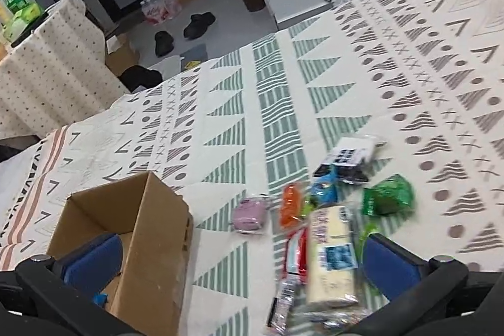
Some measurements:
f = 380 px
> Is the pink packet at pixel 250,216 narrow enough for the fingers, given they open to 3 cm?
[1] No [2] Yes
1
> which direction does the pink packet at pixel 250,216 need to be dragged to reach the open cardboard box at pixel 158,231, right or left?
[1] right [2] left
2
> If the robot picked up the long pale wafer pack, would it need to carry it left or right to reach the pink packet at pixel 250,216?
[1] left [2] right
1
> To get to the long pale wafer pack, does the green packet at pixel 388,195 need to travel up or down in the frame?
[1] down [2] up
1
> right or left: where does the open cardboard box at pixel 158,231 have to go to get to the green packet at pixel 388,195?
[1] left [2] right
2
